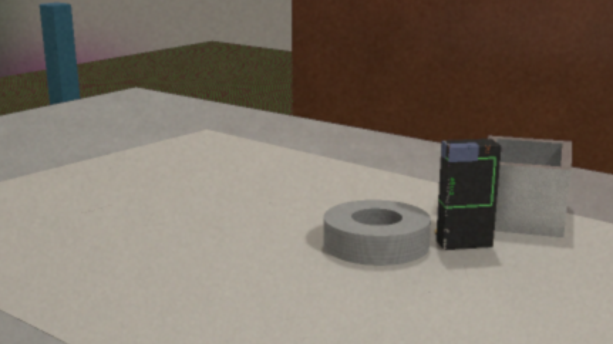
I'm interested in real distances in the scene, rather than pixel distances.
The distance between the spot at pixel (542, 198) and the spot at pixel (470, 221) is 5.7 centimeters.
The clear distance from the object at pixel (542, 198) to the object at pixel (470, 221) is 1.6 centimeters.
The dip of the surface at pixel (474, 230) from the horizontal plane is 90°.
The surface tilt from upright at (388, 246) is 0°.
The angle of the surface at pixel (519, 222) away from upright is 0°.
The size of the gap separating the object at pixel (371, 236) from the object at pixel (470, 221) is 0.5 centimeters.
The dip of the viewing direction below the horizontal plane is 17°.
